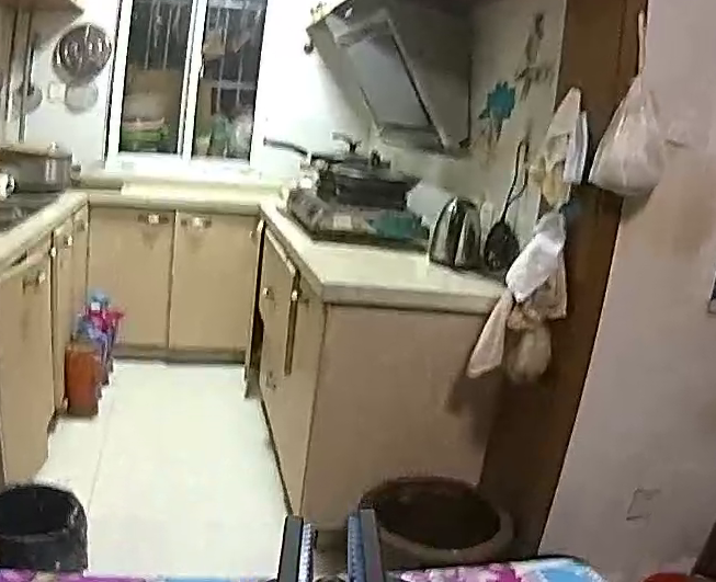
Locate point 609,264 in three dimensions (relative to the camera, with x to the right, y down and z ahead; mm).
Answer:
(571, -67, 1467)

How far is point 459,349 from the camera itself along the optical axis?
1.757 m

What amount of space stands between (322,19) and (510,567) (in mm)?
2650

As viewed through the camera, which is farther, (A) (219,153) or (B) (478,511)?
(A) (219,153)

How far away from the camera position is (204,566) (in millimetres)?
1735

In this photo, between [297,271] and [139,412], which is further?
[139,412]

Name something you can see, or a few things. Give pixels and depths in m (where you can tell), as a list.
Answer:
- brown clay pot [439, 518]: 1.739 m
- black bin [40, 522]

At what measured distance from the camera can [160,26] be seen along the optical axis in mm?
3244

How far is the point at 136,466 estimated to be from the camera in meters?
2.198

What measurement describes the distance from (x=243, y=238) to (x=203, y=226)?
19.2cm

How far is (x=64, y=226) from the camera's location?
2.340 metres

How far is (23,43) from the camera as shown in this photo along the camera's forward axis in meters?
2.922

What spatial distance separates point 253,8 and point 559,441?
2.777 meters

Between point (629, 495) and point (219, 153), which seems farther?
point (219, 153)

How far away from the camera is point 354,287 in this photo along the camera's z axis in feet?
5.424

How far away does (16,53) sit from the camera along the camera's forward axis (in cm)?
290.8

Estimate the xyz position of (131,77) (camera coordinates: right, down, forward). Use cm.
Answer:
(-116.7, -113.9, 327.7)

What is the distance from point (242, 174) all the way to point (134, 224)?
2.387ft
